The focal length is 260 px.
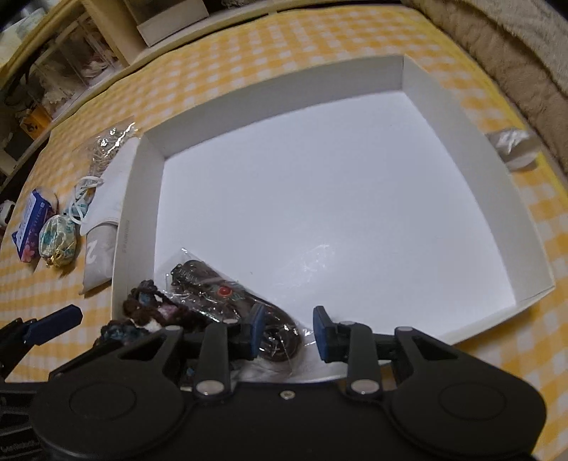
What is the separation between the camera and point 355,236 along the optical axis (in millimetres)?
201

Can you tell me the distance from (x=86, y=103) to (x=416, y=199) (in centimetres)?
76.6

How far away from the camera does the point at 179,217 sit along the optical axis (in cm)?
25.0

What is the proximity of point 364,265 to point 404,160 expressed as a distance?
108 millimetres

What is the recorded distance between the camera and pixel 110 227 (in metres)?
0.261

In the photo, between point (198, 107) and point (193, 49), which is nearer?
point (198, 107)

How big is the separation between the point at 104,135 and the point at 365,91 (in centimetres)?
36.5

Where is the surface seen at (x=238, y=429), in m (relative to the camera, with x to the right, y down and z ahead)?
(-0.010, 0.037, 0.043)

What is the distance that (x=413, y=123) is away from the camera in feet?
0.754

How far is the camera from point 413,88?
0.229 metres

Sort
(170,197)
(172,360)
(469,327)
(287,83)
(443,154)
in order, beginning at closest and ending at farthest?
(172,360), (469,327), (443,154), (287,83), (170,197)

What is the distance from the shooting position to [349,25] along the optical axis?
32.8 centimetres

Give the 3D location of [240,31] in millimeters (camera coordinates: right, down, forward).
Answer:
(-97, -422, 384)

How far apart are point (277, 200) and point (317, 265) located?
0.070 m

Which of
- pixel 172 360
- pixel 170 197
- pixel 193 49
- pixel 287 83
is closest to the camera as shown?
pixel 172 360

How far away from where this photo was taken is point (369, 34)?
1.014 ft

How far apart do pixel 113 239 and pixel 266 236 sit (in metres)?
0.189

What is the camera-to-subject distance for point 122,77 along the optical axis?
0.441 meters

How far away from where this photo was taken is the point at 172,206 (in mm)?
259

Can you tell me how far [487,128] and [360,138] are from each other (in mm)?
162

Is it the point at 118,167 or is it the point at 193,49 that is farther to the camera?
the point at 193,49

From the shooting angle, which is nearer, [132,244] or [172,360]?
[172,360]

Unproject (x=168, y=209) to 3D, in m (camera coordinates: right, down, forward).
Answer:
(-0.129, -0.039, 0.258)
